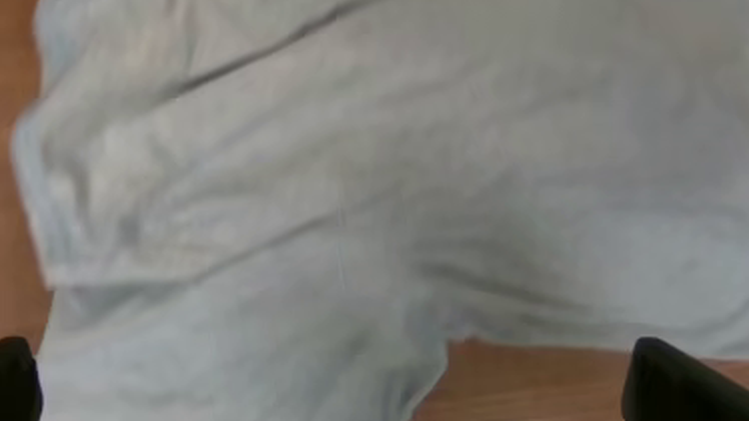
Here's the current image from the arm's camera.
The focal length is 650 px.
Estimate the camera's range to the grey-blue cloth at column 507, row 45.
~355 mm.
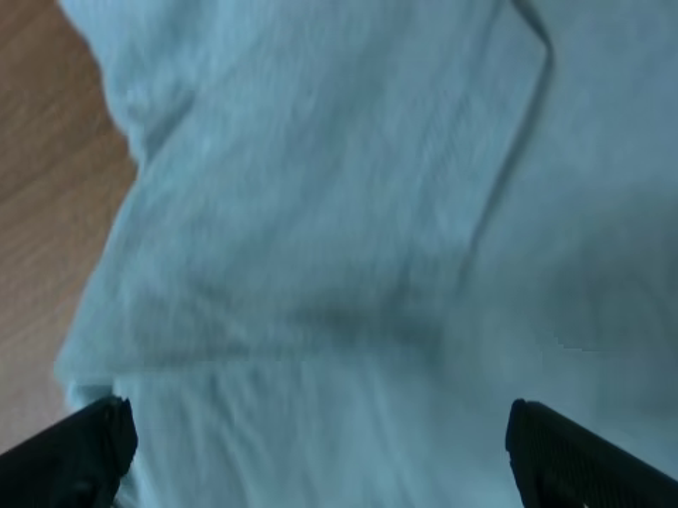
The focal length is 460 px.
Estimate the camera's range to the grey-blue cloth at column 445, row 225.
~130 mm.
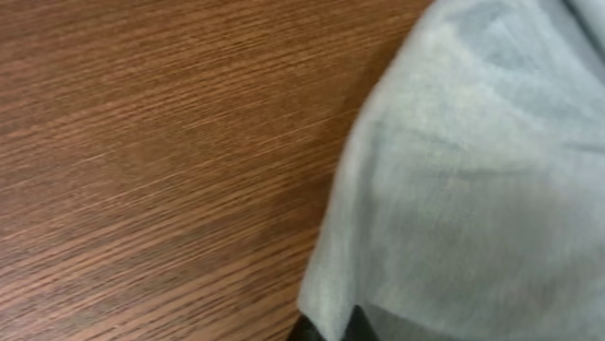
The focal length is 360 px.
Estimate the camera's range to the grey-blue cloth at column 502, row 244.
~114 mm.
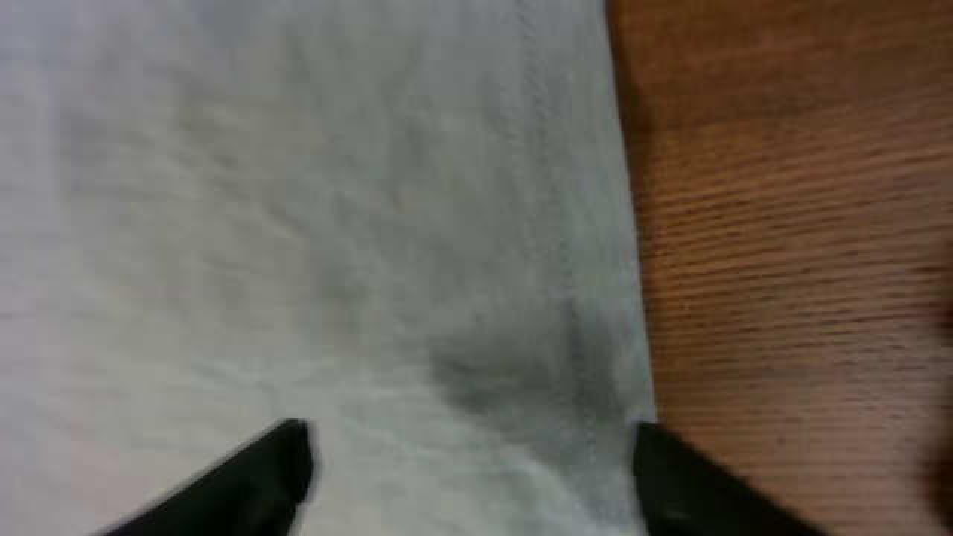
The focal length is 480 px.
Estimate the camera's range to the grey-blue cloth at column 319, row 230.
~113 mm.
